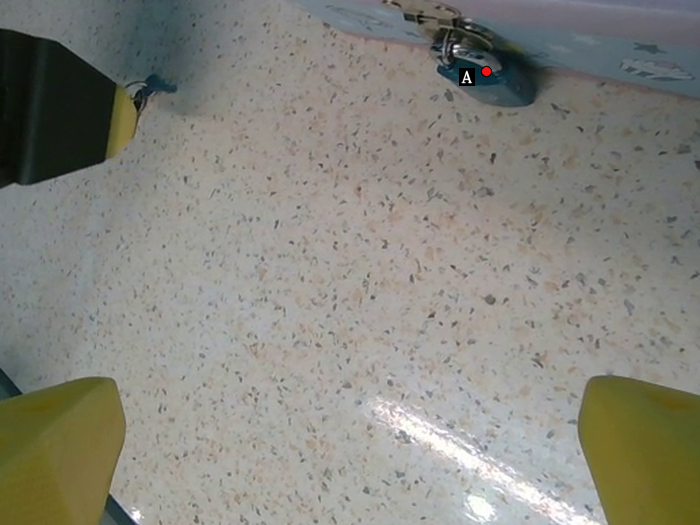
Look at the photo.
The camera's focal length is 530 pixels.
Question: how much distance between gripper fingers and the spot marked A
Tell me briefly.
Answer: approx 4.1 inches

